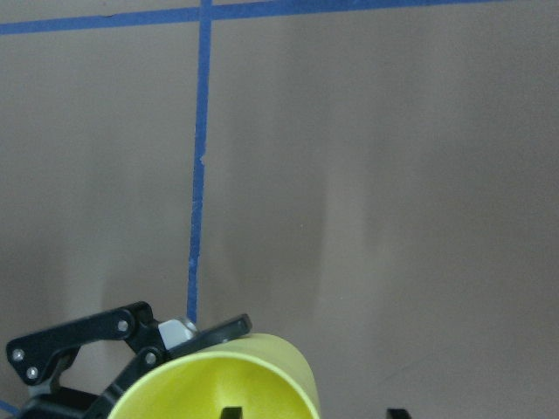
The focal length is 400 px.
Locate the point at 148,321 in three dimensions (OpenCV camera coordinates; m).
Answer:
(-0.063, 0.054, 0.192)

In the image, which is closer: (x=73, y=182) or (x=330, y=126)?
(x=330, y=126)

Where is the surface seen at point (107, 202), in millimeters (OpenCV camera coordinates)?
(-149, -5, 349)

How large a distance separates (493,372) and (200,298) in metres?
0.21

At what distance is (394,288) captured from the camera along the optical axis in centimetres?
25.8

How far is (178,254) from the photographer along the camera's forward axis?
32.4cm

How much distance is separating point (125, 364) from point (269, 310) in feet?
0.53

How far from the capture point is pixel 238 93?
0.941 feet

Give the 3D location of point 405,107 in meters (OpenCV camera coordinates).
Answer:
(0.076, -0.060, 0.243)

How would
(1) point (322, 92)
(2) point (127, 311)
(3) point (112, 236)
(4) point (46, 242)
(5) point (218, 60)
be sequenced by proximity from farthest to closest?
(4) point (46, 242) > (3) point (112, 236) > (5) point (218, 60) > (1) point (322, 92) > (2) point (127, 311)

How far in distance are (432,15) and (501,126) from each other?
7.5 cm

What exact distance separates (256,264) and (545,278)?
181mm

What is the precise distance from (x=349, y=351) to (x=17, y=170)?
35.4 centimetres

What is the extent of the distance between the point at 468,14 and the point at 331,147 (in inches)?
4.19

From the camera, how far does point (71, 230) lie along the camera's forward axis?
0.37 metres

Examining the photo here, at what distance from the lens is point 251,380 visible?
205 mm

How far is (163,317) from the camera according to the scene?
338 millimetres

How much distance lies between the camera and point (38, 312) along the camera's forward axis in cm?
40.5

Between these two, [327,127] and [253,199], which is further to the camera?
[253,199]

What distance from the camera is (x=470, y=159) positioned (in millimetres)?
232

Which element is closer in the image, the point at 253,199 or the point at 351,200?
the point at 351,200

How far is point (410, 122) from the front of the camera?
0.795 feet

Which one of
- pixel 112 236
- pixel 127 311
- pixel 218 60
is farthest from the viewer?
pixel 112 236
